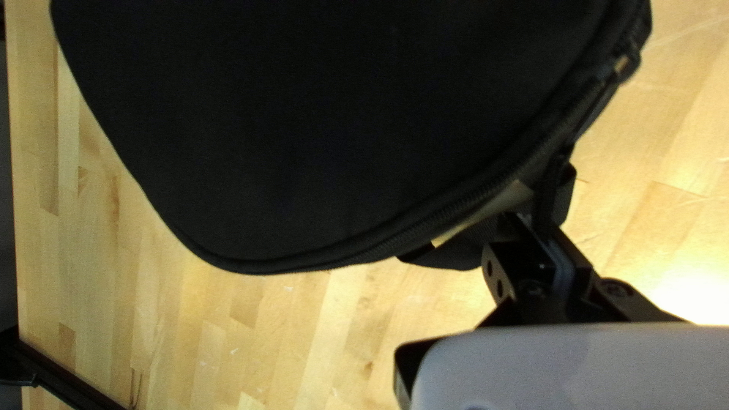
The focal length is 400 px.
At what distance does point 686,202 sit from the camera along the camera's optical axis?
8.68 inches

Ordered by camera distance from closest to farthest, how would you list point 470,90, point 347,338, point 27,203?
point 470,90, point 347,338, point 27,203

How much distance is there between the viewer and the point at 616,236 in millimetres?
237

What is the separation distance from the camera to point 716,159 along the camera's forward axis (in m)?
0.211

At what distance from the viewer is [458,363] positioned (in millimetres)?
74

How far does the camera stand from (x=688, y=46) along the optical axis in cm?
20.4

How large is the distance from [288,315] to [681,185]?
0.947 ft

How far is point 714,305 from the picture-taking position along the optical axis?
0.227m

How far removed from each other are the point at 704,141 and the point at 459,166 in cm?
15.9

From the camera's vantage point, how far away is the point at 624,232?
0.235 m

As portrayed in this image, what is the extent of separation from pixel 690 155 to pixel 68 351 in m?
0.627

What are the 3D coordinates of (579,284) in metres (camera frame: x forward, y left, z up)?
(0.119, -0.065, -0.020)

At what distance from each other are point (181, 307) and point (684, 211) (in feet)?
1.331

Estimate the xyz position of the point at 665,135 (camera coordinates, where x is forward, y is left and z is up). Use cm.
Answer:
(21.7, -16.6, 4.4)

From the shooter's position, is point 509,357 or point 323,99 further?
point 323,99

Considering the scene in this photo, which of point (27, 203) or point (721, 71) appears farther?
point (27, 203)

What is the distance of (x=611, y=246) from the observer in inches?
9.43
